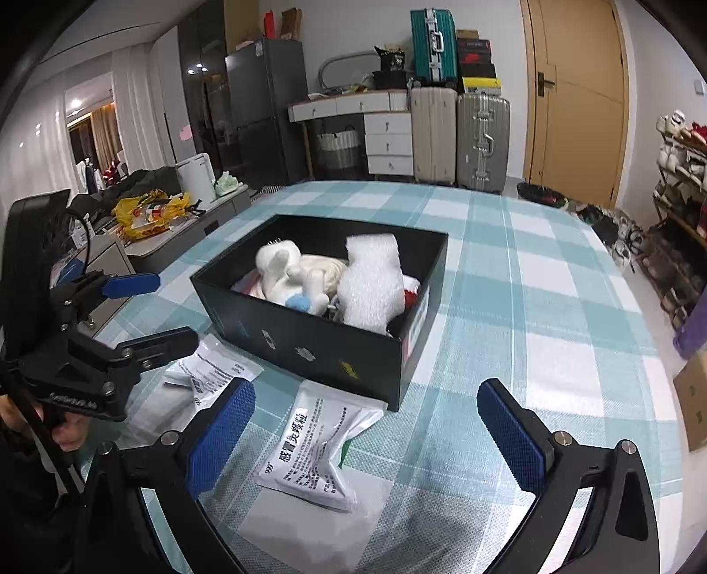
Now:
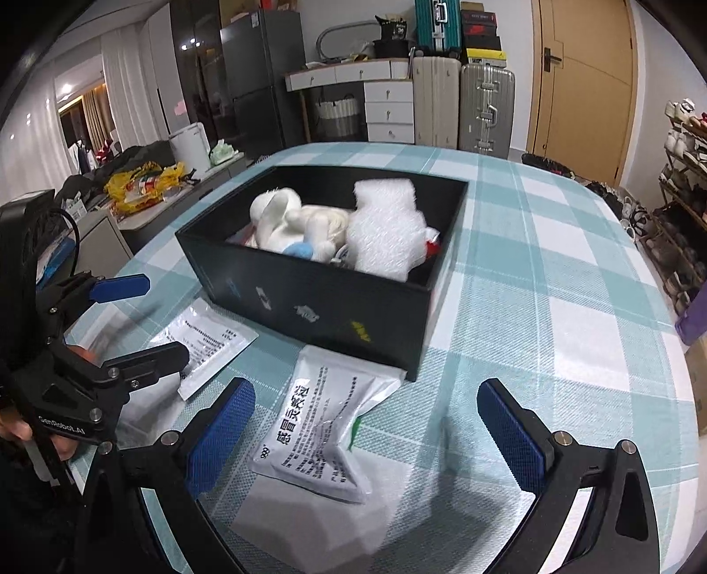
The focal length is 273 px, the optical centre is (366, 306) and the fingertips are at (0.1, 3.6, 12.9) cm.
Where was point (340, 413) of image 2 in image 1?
[332, 436]
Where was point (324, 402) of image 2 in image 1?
[319, 427]
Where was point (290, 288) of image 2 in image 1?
[291, 333]
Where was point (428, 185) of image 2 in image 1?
[411, 238]
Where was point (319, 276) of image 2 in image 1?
[314, 326]
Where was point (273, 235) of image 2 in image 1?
[276, 286]
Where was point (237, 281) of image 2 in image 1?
[245, 323]
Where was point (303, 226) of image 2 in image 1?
[302, 279]
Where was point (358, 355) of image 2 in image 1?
[348, 389]
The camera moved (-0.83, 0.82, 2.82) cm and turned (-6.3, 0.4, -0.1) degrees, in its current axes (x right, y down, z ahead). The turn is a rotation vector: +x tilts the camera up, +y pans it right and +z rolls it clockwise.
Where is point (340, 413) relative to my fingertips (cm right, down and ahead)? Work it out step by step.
Match in image 1: (332, 436)
Lens distortion: too large to triangulate
Estimated depth ≈ 12.8 cm
Right of the camera ≈ -1.3 cm
Down from the camera ≈ 5.3 cm
From the fingertips = (right, down, depth) − fingertips = (-1.3, 5.3, 12.8) − (0.1, 3.6, 12.9) = (-1.4, 1.7, -0.1) cm
Between the fingers? maybe
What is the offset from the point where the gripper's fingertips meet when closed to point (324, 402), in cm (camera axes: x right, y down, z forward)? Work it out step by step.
Match in image 1: (319, 427)
Lens distortion: small
With the camera's turn undone = (319, 427) rotated by (6.3, -0.4, 0.1) degrees = (319, 393)
Shift in y = 393 − 402 = -9 px, too small to triangulate
Estimated depth ≈ 13.9 cm
Right of the camera ≈ -2.3 cm
Down from the camera ≈ 5.2 cm
From the fingertips = (right, down, depth) − fingertips = (-2.3, 5.2, 13.9) − (0.1, 3.6, 12.9) = (-2.4, 1.6, 1.0) cm
Between the fingers? maybe
